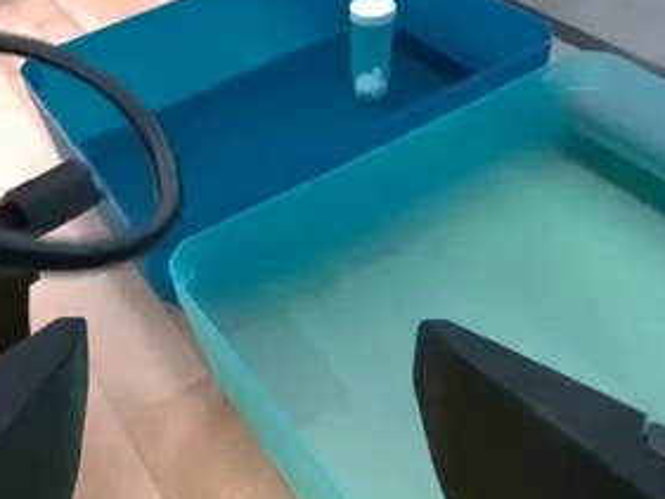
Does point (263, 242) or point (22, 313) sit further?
point (263, 242)

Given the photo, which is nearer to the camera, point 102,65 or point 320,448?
point 320,448

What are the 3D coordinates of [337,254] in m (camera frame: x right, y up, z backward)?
(0.000, -0.002, -0.407)

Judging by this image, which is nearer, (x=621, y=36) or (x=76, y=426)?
(x=76, y=426)

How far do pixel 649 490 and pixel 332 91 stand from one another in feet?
1.546

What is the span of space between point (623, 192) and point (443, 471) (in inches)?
14.27

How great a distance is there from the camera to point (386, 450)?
333 mm

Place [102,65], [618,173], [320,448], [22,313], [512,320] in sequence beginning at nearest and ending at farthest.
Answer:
[22,313] → [320,448] → [512,320] → [618,173] → [102,65]

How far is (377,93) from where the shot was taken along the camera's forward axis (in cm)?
50.6

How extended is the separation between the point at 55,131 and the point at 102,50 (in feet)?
0.278

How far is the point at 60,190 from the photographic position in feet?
0.912

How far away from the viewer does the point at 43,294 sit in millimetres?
395

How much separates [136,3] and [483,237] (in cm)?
38.0

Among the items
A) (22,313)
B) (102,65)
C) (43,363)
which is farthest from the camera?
(102,65)

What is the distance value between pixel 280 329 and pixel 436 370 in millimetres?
277

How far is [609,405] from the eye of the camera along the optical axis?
0.275 feet

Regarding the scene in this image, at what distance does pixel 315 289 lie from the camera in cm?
39.2

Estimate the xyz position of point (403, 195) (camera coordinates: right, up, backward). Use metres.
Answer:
(0.034, 0.029, -0.412)

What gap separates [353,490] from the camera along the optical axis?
321 mm

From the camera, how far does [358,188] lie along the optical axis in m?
0.380

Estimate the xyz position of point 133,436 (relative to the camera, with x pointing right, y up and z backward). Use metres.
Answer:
(-0.090, -0.084, -0.335)

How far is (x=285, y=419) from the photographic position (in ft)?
0.878

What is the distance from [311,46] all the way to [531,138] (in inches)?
7.33
